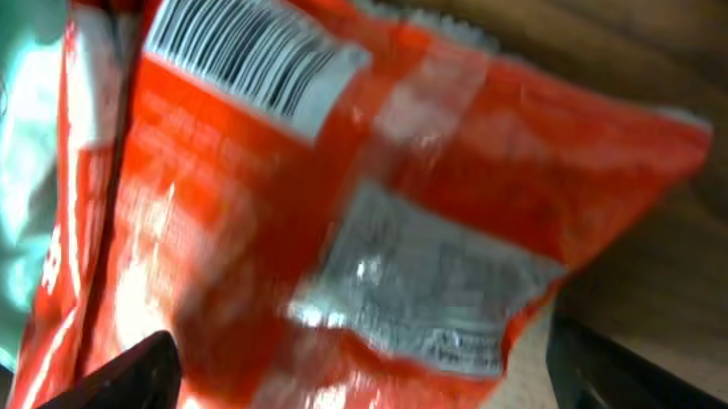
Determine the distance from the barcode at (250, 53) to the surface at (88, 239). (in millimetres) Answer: 55
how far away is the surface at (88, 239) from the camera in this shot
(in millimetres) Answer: 92
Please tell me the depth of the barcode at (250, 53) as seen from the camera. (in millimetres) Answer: 77
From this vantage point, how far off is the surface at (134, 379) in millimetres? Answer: 77
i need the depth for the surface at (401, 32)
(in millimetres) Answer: 81
